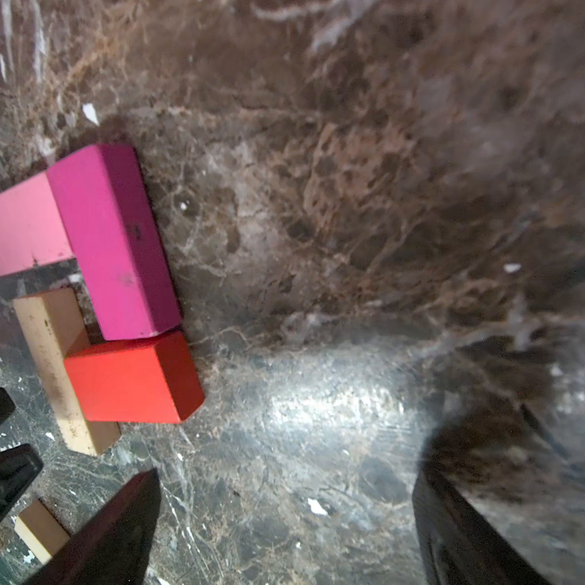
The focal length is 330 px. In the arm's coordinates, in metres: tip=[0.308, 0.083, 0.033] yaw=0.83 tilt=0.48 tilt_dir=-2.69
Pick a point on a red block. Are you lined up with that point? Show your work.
Red block: pixel (136, 382)
Spot straight below the gripper: (313, 437)
Gap right in the image ≈ -0.066 m
Gap up in the image ≈ 0.011 m
Image right, in the arm's axes = (cos(yaw), sin(yaw)) = (cos(0.83), sin(0.83)) = (0.675, 0.738)
Image up, in the arm's axes = (-sin(yaw), cos(yaw)) = (-0.738, 0.675)
Move = gap right · image right + gap up · image up = -0.066 · (0.675, 0.738) + 0.011 · (-0.738, 0.675) = (-0.053, -0.041) m
Goal = tip + move = (0.308, 0.083) + (-0.053, -0.041) = (0.255, 0.042) m
Distance to move = √((-0.053)² + (-0.041)²) = 0.067 m
Lined up (within 0.02 m)? 0.067 ≥ 0.02, so no
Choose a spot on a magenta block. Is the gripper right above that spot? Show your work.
Magenta block: pixel (97, 184)
Spot straight below the gripper: (313, 437)
Gap right in the image ≈ -0.068 m
Gap up in the image ≈ 0.079 m
Image right, in the arm's axes = (cos(yaw), sin(yaw)) = (cos(0.83), sin(0.83)) = (0.675, 0.738)
Image up, in the arm's axes = (-sin(yaw), cos(yaw)) = (-0.738, 0.675)
Move = gap right · image right + gap up · image up = -0.068 · (0.675, 0.738) + 0.079 · (-0.738, 0.675) = (-0.104, 0.003) m
Goal = tip + move = (0.308, 0.083) + (-0.104, 0.003) = (0.204, 0.086) m
Distance to move = √((-0.104)² + 0.003²) = 0.104 m
Lined up (within 0.02 m)? 0.104 ≥ 0.02, so no
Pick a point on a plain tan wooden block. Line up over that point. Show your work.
Plain tan wooden block: pixel (39, 529)
Spot straight below the gripper: (313, 437)
Gap right in the image ≈ -0.199 m
Gap up in the image ≈ -0.136 m
Image right, in the arm's axes = (cos(yaw), sin(yaw)) = (cos(0.83), sin(0.83)) = (0.675, 0.738)
Image up, in the arm's axes = (-sin(yaw), cos(yaw)) = (-0.738, 0.675)
Move = gap right · image right + gap up · image up = -0.199 · (0.675, 0.738) + (-0.136) · (-0.738, 0.675) = (-0.034, -0.239) m
Goal = tip + move = (0.308, 0.083) + (-0.034, -0.239) = (0.274, -0.156) m
Distance to move = √((-0.034)² + (-0.239)²) = 0.241 m
Lined up to begin with (within 0.02 m)? 0.241 ≥ 0.02, so no
